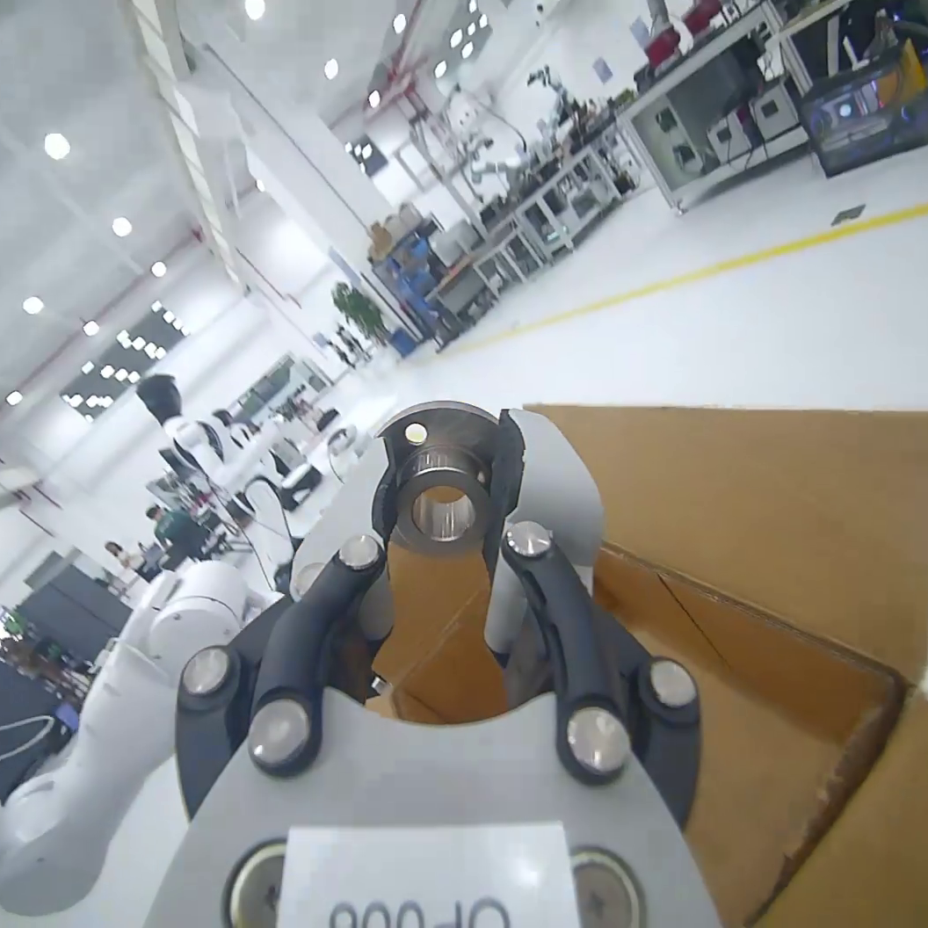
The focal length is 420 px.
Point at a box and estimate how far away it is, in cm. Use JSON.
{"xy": [767, 552], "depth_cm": 21.7}
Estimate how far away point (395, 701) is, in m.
0.375
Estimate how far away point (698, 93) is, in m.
2.523
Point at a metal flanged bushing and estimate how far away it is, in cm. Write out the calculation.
Position in the image: (443, 445)
Edges: (439, 402), (439, 555)
Size in the image = 555 - 402 = 153 px
Physical size ≈ 4.7 cm
Distance from the camera = focal length · physical size / size in the image = 420 · 4.7 / 153 = 12.9 cm
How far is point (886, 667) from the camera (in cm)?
17.5
